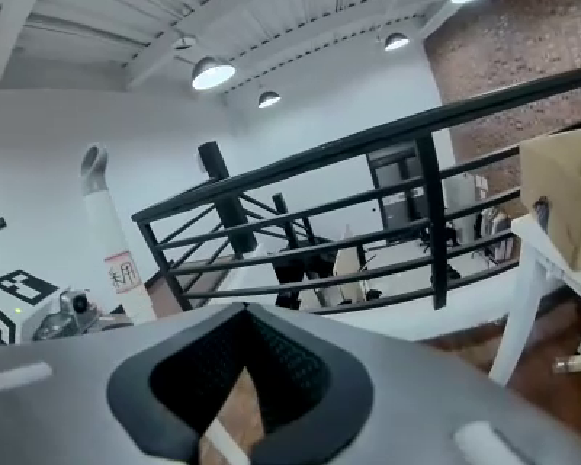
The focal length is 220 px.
the spot at 225,39 vs the spot at 243,162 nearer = The spot at 225,39.
the spot at 188,22 camera range = 1.66 m.
closer to viewer the spot at 247,31 vs the spot at 451,202 = The spot at 247,31.
